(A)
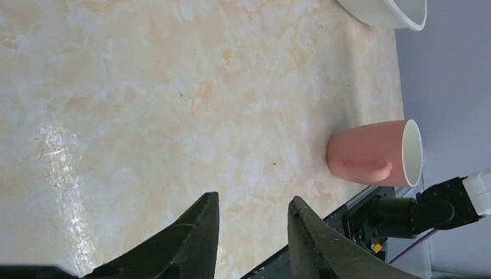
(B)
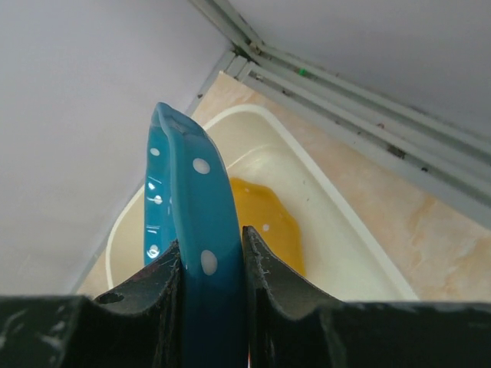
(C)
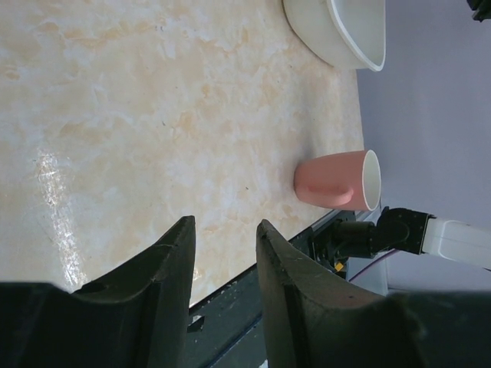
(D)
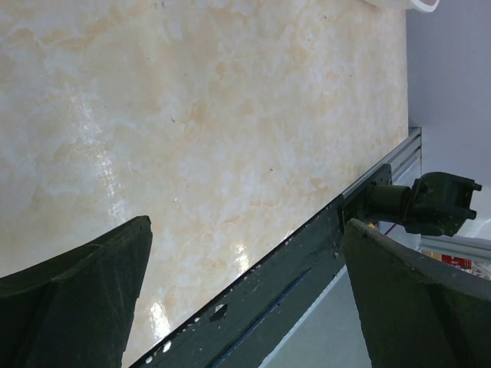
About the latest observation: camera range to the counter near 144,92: 25 centimeters
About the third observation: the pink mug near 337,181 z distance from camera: 44 centimeters
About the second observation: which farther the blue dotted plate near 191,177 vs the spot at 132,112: the spot at 132,112
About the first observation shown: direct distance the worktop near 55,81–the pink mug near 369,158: 34 centimeters
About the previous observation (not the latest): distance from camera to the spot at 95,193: 24 centimeters
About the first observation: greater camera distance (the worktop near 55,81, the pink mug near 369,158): the pink mug
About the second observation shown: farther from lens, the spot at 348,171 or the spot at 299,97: the spot at 299,97
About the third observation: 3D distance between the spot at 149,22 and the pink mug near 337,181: 29 centimeters
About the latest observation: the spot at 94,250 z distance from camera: 10 centimeters
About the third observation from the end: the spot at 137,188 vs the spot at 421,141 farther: the spot at 137,188
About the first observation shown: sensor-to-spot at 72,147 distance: 23 centimeters
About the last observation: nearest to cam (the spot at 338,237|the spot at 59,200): the spot at 59,200
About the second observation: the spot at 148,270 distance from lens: 9 centimeters
